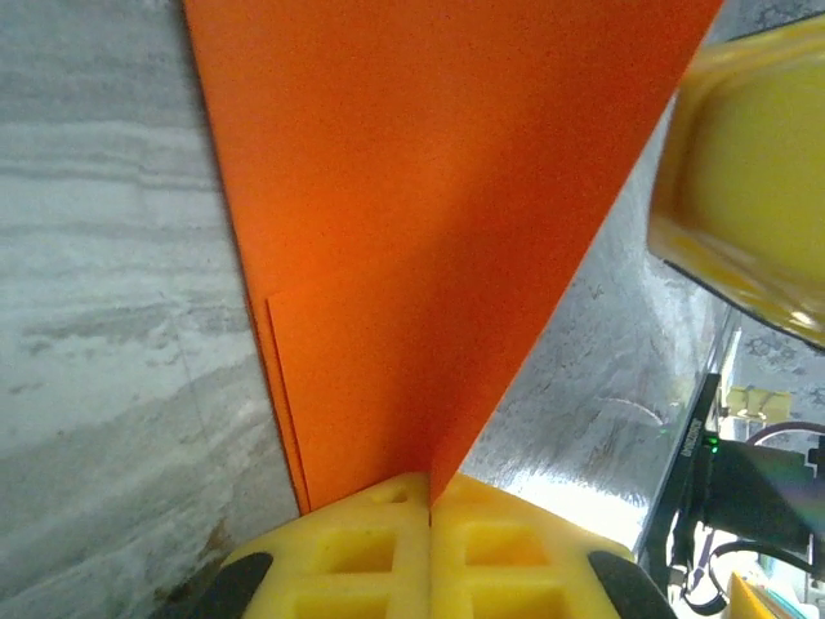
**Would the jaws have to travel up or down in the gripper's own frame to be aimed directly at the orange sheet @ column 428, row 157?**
You'd move up.

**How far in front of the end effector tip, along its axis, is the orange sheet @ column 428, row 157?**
0.016 metres from the fingertips.

